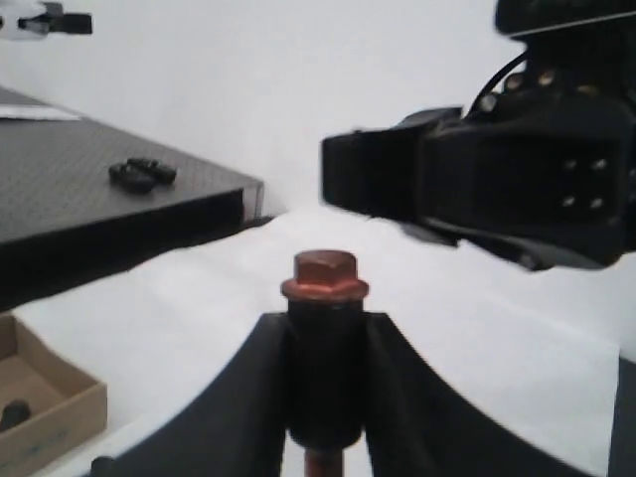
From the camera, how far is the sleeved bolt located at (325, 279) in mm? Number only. 105
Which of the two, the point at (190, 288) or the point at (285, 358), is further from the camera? point at (190, 288)
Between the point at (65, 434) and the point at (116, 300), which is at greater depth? point at (116, 300)
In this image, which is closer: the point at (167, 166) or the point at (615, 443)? point at (615, 443)
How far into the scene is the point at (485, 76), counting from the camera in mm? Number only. 692
